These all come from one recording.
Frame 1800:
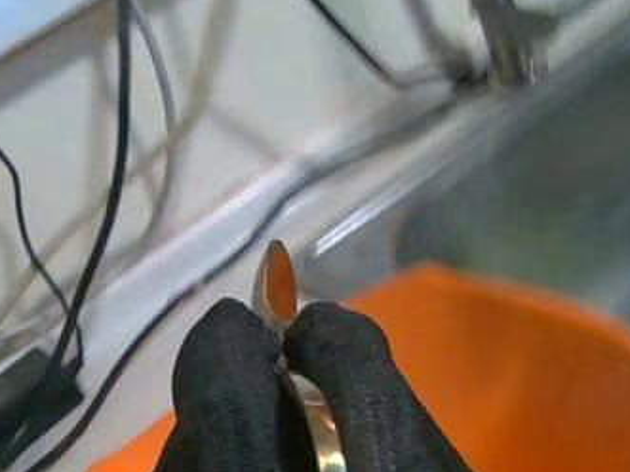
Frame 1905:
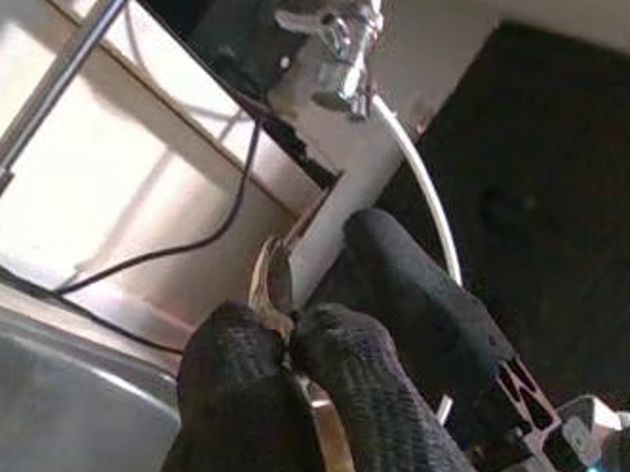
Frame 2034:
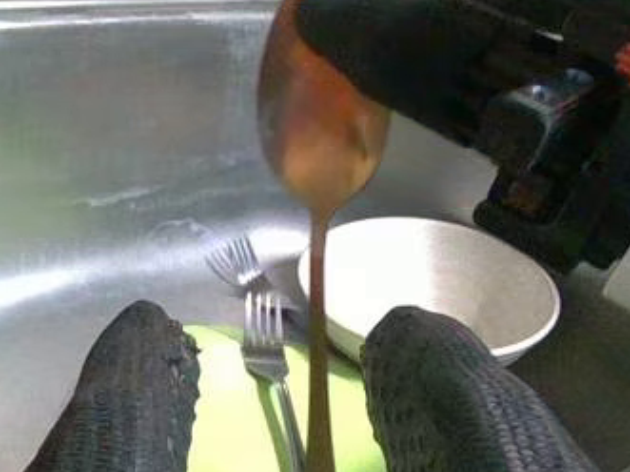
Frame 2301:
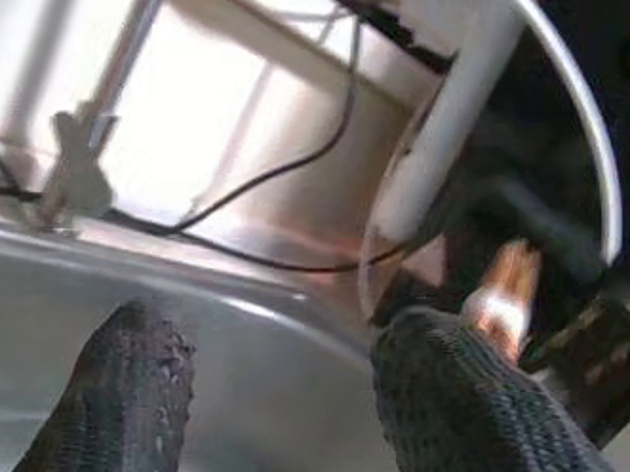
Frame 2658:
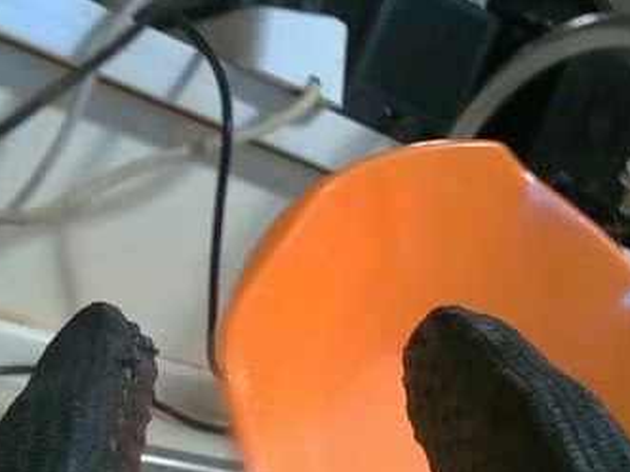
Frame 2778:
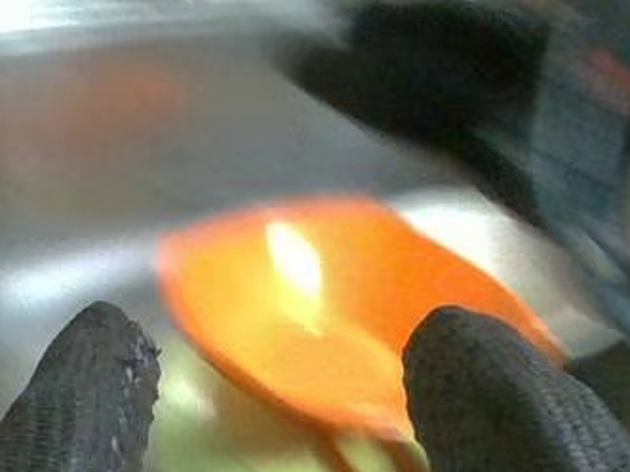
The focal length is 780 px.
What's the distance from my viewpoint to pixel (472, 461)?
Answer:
8.3 cm.
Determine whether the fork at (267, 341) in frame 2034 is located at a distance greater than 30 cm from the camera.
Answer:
Yep.
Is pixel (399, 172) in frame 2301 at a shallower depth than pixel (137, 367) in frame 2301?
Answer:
Nope.
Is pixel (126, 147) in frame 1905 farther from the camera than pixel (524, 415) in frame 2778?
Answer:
Yep.
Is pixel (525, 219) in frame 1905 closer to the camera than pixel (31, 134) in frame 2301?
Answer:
Nope.
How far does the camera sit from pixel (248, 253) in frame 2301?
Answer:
74.2 cm.
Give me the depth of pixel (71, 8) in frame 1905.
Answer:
53.0 cm.
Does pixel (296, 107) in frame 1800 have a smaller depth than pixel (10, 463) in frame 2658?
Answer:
Nope.
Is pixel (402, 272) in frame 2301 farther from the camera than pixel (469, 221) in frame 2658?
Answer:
Yep.
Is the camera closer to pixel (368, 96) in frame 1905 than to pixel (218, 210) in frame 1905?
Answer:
Yep.
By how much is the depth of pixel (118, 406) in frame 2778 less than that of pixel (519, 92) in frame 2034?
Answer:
7.8 cm.
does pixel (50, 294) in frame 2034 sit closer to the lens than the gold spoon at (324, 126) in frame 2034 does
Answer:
Nope.
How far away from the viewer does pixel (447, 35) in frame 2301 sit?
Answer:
79.2 cm.
